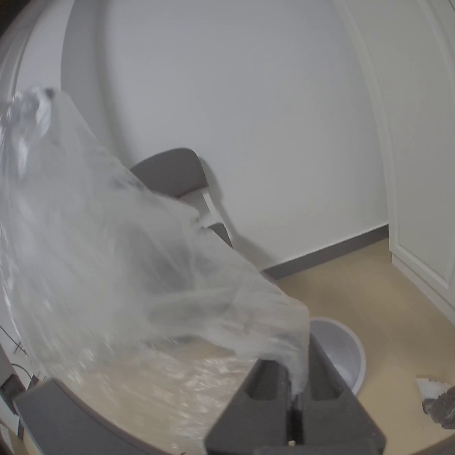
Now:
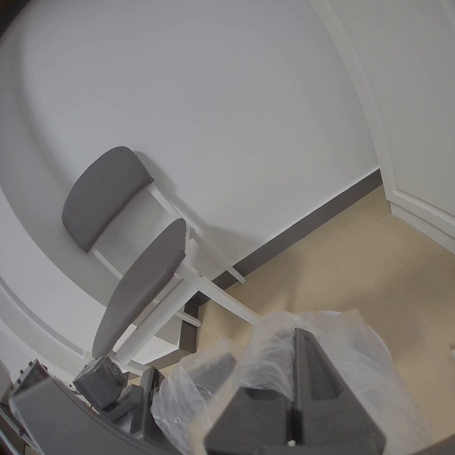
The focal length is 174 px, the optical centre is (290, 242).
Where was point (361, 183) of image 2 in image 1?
[371, 232]
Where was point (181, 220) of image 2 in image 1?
[221, 224]
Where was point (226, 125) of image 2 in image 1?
[278, 161]
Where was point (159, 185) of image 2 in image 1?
[211, 190]
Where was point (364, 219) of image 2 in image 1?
[368, 262]
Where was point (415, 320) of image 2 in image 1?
[391, 350]
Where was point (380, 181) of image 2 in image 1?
[386, 235]
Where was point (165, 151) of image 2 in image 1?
[224, 166]
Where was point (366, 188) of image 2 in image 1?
[374, 237]
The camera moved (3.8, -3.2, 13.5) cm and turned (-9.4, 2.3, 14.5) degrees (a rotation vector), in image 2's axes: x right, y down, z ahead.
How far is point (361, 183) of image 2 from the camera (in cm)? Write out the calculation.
In image 1: (371, 232)
Lens distortion: too large to triangulate
Depth: about 79.1 cm
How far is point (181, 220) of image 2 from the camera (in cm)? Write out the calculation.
In image 1: (221, 224)
Lens distortion: too large to triangulate
Depth: about 52.5 cm
